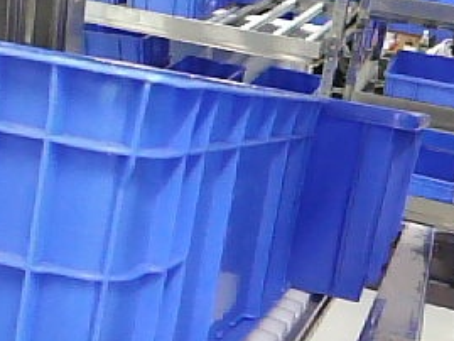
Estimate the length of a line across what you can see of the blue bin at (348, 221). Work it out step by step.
Physical span ≈ 16.6 cm
Endpoints: (331, 295), (376, 107)
Span in the image = √((376 - 331)² + (295 - 107)²) = 193 px
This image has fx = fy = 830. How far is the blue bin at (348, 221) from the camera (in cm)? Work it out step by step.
Distance from the camera = focal length · physical span / span in the image = 830 · 16.6 / 193 = 71.4 cm
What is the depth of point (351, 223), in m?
0.710
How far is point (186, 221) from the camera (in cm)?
36.3
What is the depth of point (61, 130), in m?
0.304
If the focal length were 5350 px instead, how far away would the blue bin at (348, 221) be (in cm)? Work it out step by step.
Distance from the camera = focal length · physical span / span in the image = 5350 · 16.6 / 193 = 460.2 cm
